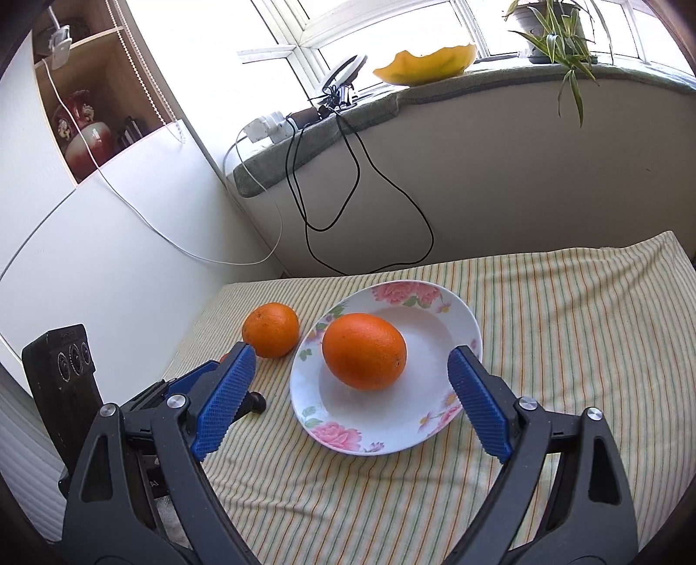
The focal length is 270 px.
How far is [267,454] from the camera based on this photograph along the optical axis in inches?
8.30

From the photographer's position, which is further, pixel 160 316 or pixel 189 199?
pixel 189 199

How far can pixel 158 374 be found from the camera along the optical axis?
0.403 metres

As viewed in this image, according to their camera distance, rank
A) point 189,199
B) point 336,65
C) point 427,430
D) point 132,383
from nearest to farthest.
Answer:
point 427,430, point 132,383, point 189,199, point 336,65

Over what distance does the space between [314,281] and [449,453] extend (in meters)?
0.302

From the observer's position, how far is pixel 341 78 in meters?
0.594

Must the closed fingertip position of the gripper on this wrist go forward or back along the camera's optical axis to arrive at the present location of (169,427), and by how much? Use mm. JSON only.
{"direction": "back", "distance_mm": 76}

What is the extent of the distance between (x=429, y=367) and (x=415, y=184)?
1.060 feet

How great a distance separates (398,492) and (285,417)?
0.465 ft

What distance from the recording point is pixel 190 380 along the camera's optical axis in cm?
19.0

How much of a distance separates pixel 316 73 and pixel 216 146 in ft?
2.296

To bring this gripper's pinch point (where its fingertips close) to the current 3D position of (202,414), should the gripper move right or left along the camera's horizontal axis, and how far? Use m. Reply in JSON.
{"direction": "left", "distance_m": 0.044}

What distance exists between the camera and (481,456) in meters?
0.142

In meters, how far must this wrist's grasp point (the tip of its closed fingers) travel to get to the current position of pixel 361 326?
0.075

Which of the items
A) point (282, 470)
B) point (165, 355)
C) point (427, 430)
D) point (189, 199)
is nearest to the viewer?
point (427, 430)

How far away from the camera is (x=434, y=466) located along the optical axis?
0.152m

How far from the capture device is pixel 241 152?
56.3 centimetres

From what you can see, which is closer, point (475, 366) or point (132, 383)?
point (475, 366)

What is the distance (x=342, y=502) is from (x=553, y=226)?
50.9 cm

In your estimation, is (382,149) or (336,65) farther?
(336,65)

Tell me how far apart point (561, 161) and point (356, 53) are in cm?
70.7

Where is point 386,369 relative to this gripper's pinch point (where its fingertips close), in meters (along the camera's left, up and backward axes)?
(-0.027, -0.035, -0.062)

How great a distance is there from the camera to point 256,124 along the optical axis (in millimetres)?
475

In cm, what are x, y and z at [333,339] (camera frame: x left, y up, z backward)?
(1.2, -5.2, -20.9)

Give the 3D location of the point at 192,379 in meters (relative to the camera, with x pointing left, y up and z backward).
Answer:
(0.137, -0.092, -0.193)

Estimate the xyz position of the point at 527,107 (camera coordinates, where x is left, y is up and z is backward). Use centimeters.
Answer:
(-25.9, 24.4, -26.7)

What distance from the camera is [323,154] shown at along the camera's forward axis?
442mm
